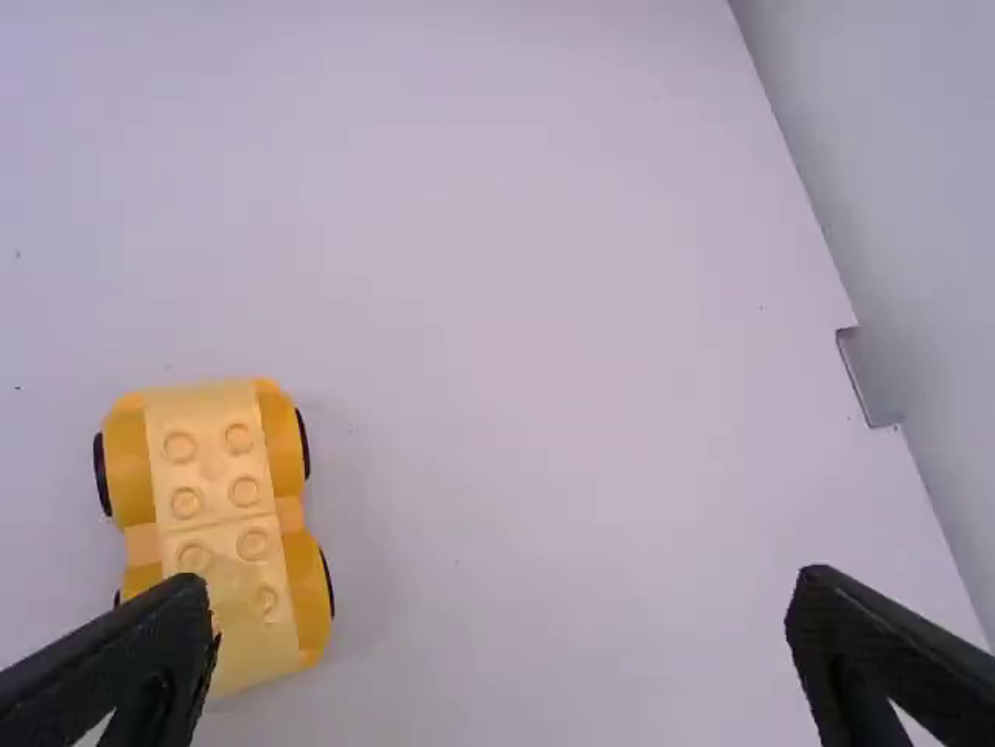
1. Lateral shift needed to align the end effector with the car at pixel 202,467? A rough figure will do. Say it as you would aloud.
Left eighty-seven millimetres.
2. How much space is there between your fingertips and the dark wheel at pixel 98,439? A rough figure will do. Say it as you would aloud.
One hundred forty-eight millimetres.
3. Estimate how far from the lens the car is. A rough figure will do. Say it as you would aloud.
One hundred seventy-five millimetres.
